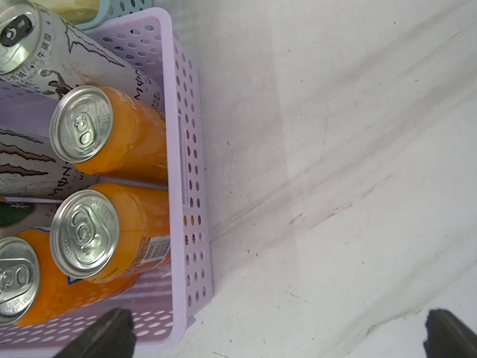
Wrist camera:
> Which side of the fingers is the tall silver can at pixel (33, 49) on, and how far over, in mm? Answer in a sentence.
The lateral move that lines the hand up with the tall silver can at pixel (33, 49) is 167 millimetres to the left.
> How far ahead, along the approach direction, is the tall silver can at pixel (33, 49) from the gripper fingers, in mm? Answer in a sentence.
Along where the gripper points, the separation between its tips and the tall silver can at pixel (33, 49) is 146 millimetres.
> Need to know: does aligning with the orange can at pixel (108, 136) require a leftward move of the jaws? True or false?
true
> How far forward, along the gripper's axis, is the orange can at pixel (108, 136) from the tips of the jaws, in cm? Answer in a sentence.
Along the tool axis, the orange can at pixel (108, 136) sits beyond the tool tip by 13.1 centimetres.
